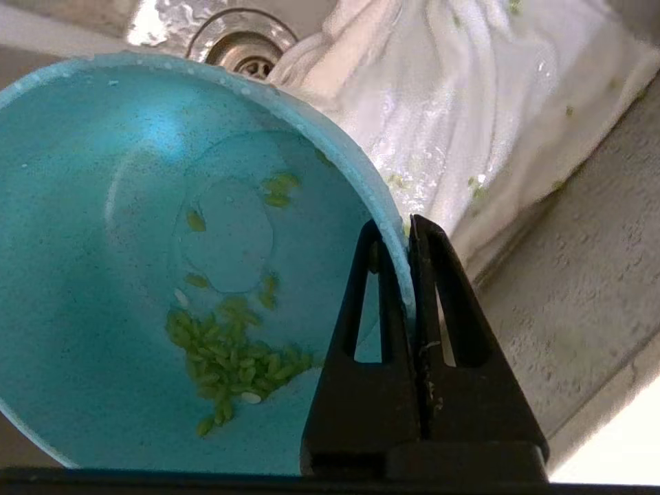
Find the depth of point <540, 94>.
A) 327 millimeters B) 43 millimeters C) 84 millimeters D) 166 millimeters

A) 327 millimeters

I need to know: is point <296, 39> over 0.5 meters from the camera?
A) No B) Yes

A) No

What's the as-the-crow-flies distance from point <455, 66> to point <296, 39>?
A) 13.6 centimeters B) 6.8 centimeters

A) 13.6 centimeters

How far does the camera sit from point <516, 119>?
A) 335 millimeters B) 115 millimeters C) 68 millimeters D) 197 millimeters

A) 335 millimeters

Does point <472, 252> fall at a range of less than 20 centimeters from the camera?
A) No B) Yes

A) No

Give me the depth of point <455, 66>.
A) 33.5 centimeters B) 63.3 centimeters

A) 33.5 centimeters

